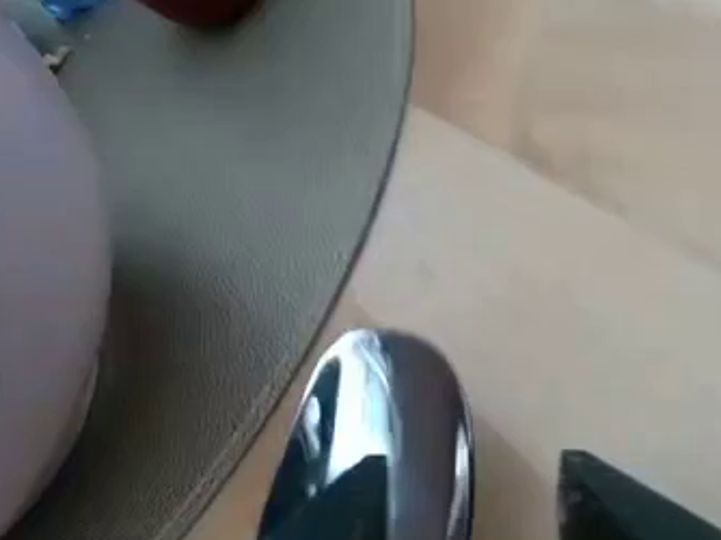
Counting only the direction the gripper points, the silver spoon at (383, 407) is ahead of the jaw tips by 8 millimeters.
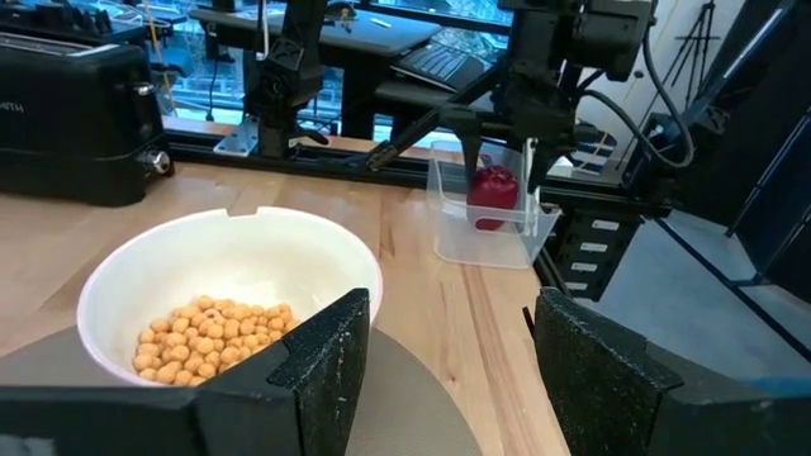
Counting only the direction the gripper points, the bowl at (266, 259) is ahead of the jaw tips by 224 millimeters.
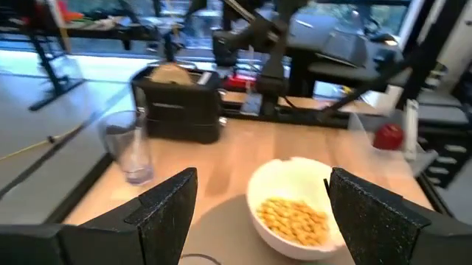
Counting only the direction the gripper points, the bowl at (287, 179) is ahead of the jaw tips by 311 millimeters.
